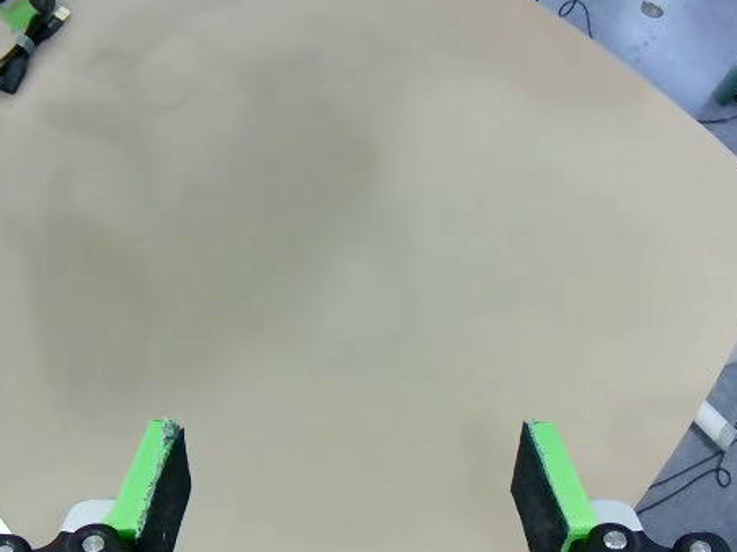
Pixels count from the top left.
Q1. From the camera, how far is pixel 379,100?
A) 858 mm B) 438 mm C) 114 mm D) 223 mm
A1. B

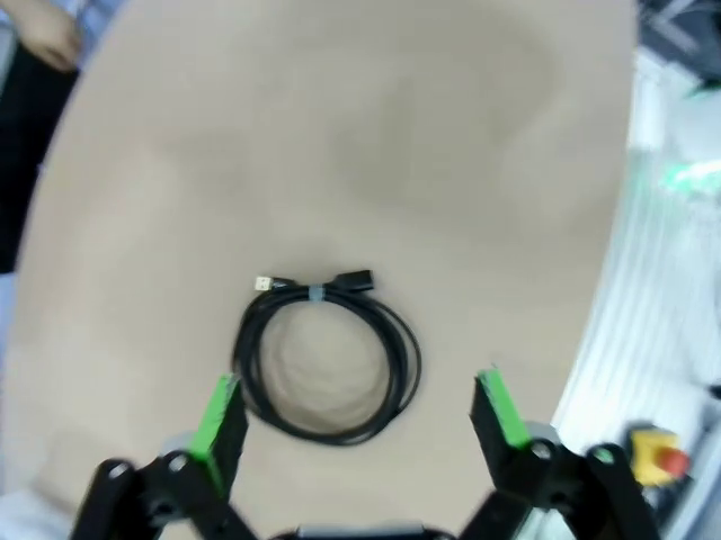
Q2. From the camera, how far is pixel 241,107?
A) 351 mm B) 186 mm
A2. A

